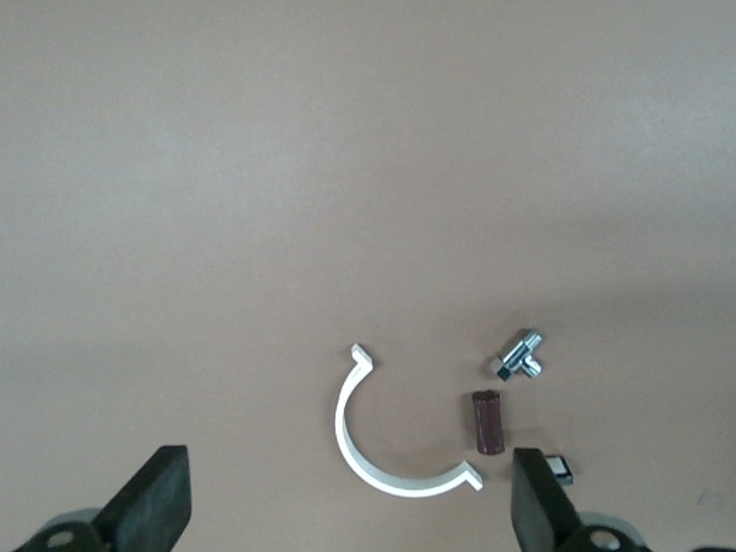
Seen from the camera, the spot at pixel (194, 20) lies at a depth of 540mm.
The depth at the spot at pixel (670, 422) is 571mm.
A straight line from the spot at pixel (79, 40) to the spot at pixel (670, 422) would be 723mm long.
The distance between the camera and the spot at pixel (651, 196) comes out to 538mm.
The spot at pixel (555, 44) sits 522mm from the camera.
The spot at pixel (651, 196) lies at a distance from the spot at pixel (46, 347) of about 654mm.
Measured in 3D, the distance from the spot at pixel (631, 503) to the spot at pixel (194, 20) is 679mm.
